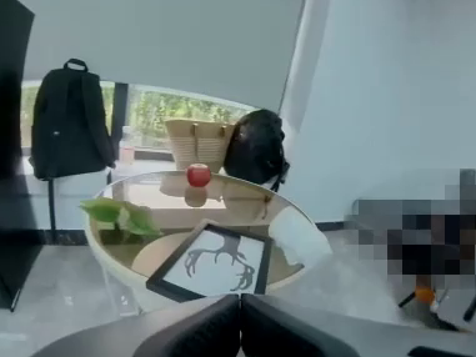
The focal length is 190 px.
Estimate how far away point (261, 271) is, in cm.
29.2
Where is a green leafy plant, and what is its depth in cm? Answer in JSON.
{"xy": [121, 217], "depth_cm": 34.2}
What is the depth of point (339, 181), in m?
1.329
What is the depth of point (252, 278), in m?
0.273
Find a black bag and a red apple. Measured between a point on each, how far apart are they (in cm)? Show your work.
Black bag: pixel (259, 149), depth ≈ 88.0 cm
Red apple: pixel (198, 175), depth ≈ 58.7 cm
Gap across the image ≈ 28.0 cm
Depth gap = 88.0 - 58.7 = 29.3 cm
Straight-line distance = √(gap across the image² + depth gap²) = √(28.0² + 29.3²) = 40.5 cm
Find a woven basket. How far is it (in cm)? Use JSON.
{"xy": [195, 135], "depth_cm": 86.5}
